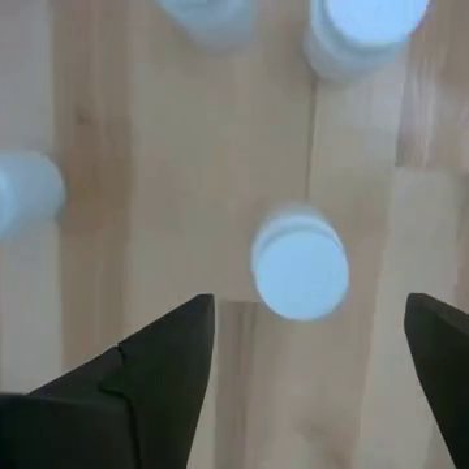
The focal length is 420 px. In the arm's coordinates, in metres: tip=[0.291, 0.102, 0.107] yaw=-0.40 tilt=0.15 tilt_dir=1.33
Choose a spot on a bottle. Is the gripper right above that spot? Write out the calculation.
Bottle: at (361, 30)
Spot straight below the gripper: (303, 258)
Error right in the picture ~ 0.018 m
Error up in the picture ~ 0.079 m
Picture right, in the arm's axes = (cos(yaw), sin(yaw)) = (cos(-0.40), sin(-0.40)) = (0.921, -0.389)
Picture up, in the arm's axes = (-sin(yaw), cos(yaw)) = (0.389, 0.921)
Move = error right * picture right + error up * picture up = 0.018 * (0.921, -0.389) + 0.079 * (0.389, 0.921) = (0.047, 0.066) m
New position = tip + move = (0.291, 0.102) + (0.047, 0.066) = (0.338, 0.168) m
Distance to move = sqrt(0.047**2 + 0.066**2) = 0.081 m
Lined up (within 0.02 m)? 0.081 >= 0.02, so no
